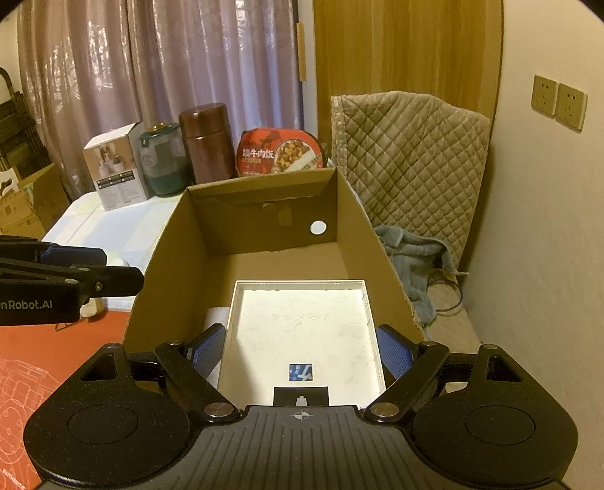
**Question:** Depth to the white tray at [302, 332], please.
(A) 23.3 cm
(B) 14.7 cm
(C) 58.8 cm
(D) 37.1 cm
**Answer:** B

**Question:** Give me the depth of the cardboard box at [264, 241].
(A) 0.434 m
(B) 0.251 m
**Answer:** A

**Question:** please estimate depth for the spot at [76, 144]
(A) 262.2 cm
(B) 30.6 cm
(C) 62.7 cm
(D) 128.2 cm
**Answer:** D

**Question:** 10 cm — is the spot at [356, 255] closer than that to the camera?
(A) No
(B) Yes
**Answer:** A

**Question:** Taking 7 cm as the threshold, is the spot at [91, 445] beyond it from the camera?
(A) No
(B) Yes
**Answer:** A

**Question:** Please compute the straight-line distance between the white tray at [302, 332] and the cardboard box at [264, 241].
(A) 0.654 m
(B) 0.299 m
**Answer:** B

